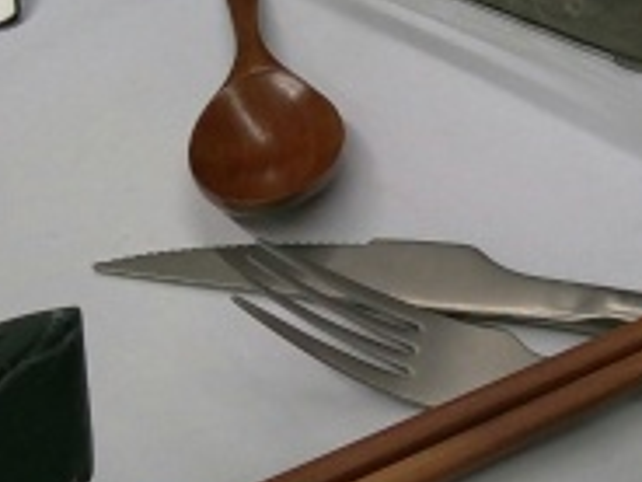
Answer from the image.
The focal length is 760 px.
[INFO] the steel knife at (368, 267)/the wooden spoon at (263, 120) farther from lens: the wooden spoon
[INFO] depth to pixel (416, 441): 136 millimetres
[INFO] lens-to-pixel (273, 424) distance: 157 millimetres
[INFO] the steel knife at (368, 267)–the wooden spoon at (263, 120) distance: 54 millimetres
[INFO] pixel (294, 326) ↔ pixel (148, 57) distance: 134 millimetres
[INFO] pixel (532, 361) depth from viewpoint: 153 millimetres
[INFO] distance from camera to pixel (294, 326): 173 millimetres
